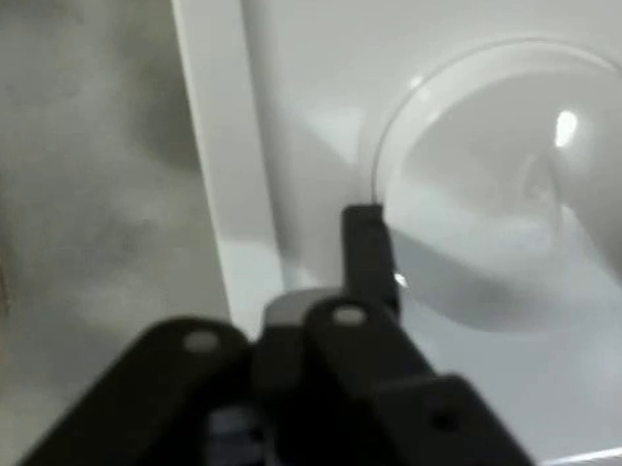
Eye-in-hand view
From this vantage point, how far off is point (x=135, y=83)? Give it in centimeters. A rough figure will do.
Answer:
26
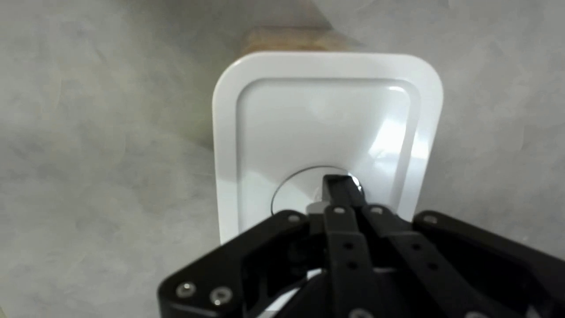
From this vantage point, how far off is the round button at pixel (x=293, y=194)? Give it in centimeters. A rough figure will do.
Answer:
18
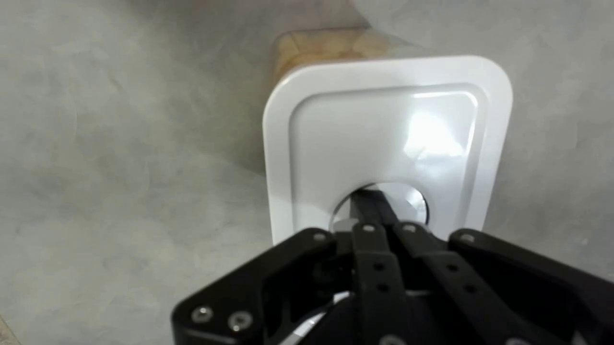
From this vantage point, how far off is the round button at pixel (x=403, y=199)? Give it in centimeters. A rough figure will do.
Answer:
17
